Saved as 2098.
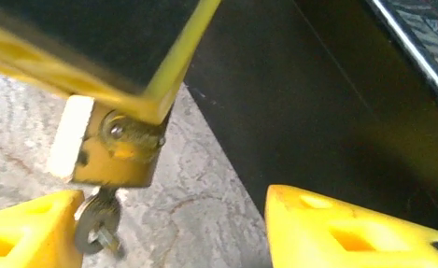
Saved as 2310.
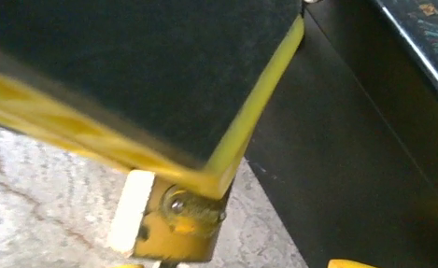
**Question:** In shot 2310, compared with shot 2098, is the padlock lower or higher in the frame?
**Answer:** lower

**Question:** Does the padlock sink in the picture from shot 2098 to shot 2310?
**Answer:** yes

